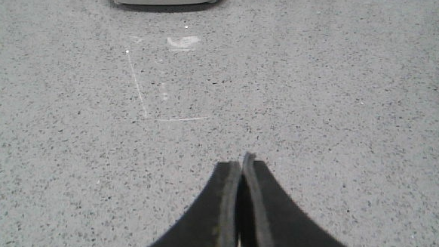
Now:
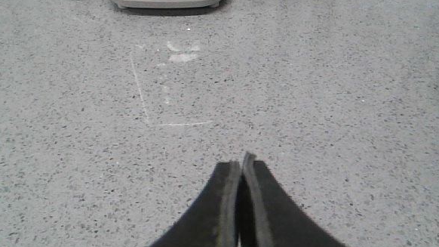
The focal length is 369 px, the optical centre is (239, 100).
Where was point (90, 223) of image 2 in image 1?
[87, 232]
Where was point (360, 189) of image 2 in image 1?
[357, 195]
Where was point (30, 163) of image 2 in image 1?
[26, 169]
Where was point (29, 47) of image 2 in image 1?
[24, 45]
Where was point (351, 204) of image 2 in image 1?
[348, 211]
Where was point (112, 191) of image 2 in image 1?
[109, 198]
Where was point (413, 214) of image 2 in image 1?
[410, 221]
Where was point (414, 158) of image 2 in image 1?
[412, 163]
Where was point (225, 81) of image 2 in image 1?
[223, 82]
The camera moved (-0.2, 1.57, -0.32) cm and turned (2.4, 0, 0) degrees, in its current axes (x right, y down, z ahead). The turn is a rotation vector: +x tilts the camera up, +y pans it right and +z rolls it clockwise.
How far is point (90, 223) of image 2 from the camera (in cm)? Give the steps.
Match in image 1: (87, 232)
Lens distortion: small
With the camera's turn undone = (87, 232) rotated by (-2.4, 0, 0) degrees = (85, 250)
Disparity in y = 250 - 223 = 27 px
Pixels from centre = 250 - 100 = 150 px
Depth = (focal length * move down - pixels from centre * move ahead) / disparity = (369 * 1.57 - 150 * (-0.32)) / 27 = (579.33 - (-48)) / 27 = 627.33 / 27 = 23.2 cm
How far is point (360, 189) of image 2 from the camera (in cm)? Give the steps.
Match in image 1: (357, 195)
Lens distortion: small
With the camera's turn undone = (357, 195) rotated by (-2.4, 0, 0) degrees = (358, 212)
Disparity in y = 212 - 189 = 23 px
Pixels from centre = 212 - 100 = 112 px
Depth = (focal length * move down - pixels from centre * move ahead) / disparity = (369 * 1.57 - 112 * (-0.32)) / 23 = (579.33 - (-35.84)) / 23 = 615.17 / 23 = 26.7 cm
